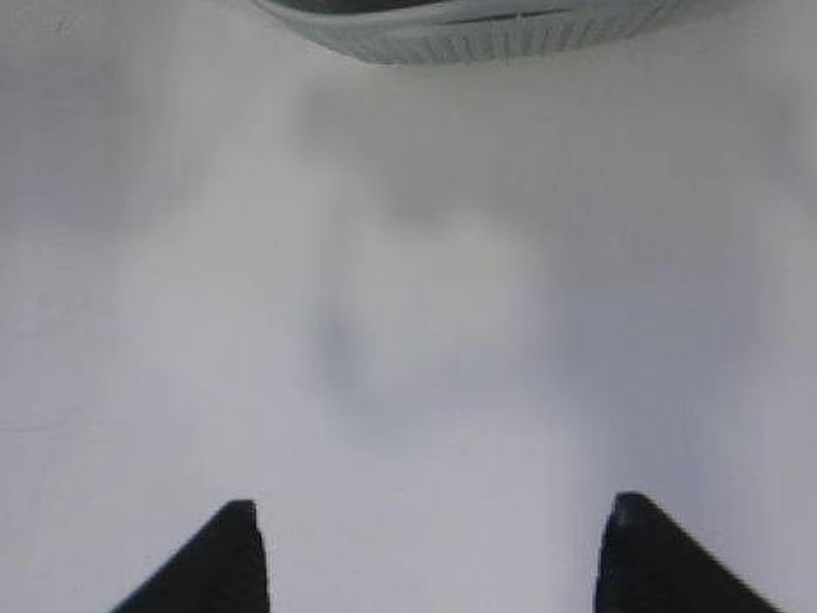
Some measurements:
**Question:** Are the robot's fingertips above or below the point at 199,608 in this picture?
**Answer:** above

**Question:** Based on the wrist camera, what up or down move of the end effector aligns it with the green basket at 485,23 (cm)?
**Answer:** up by 5.7

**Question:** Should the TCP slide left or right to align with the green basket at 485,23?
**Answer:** right

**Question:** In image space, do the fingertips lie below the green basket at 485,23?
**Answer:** yes

